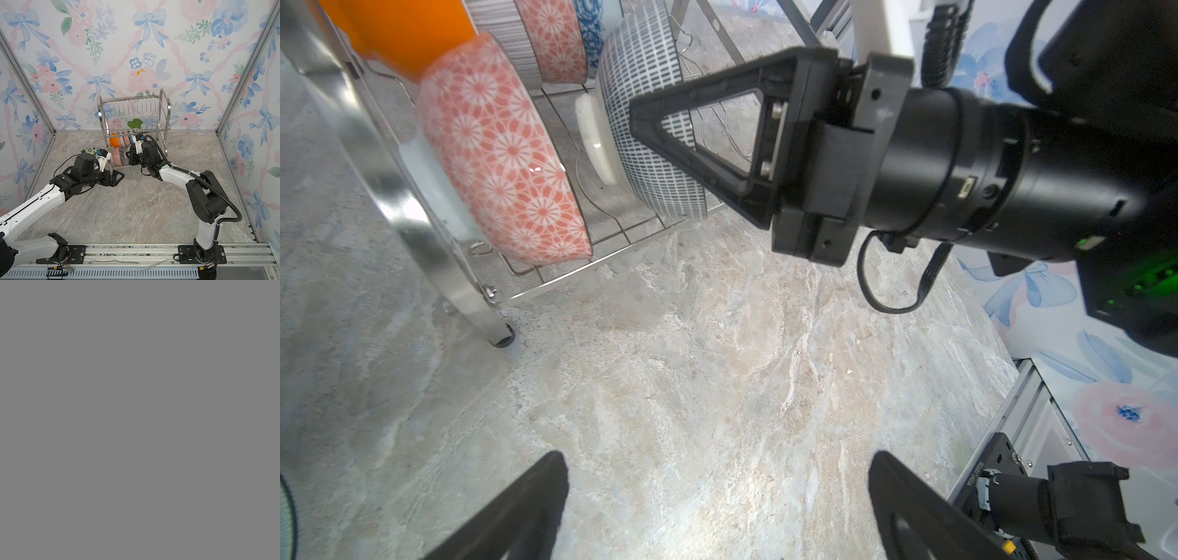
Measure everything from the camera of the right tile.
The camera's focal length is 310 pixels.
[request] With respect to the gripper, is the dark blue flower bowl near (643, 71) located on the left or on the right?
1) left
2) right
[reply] 1
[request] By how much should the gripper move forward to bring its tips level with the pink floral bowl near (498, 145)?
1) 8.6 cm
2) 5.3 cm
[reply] 1
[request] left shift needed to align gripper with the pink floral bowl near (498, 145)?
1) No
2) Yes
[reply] 2
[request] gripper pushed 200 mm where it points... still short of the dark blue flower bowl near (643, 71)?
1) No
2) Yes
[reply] 1
